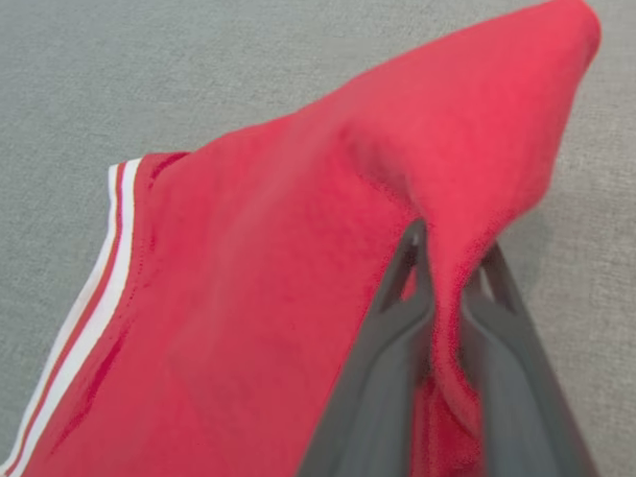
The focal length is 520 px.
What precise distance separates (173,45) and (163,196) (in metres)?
0.151

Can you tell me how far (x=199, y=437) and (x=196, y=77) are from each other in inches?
8.50

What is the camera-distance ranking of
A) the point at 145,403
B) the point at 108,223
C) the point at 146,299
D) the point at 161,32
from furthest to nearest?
the point at 161,32 → the point at 108,223 → the point at 146,299 → the point at 145,403

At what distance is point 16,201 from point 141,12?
17.6 cm

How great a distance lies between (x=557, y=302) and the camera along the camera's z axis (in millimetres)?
173

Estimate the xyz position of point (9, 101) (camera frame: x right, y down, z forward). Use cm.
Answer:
(-19.4, -8.9, 38.0)

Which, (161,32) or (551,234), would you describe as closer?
(551,234)

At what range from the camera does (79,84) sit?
364 mm

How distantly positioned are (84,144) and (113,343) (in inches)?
5.51

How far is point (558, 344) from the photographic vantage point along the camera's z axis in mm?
166

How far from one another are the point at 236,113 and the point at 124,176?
63 mm

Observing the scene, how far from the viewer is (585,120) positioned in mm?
210

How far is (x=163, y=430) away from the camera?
0.192 meters

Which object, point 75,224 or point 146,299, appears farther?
point 75,224

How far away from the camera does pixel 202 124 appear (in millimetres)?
296

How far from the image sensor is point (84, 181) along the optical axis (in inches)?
11.92

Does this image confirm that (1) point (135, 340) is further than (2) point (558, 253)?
Yes

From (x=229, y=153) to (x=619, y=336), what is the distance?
17.7cm

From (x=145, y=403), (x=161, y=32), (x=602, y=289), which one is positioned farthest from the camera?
(x=161, y=32)

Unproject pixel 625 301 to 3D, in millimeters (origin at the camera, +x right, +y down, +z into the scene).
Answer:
(107, 23, 164)

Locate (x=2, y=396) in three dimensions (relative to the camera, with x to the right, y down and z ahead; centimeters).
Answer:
(-12.7, 6.5, 25.0)

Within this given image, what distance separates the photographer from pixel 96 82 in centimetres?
35.8

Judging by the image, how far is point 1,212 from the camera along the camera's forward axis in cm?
31.4
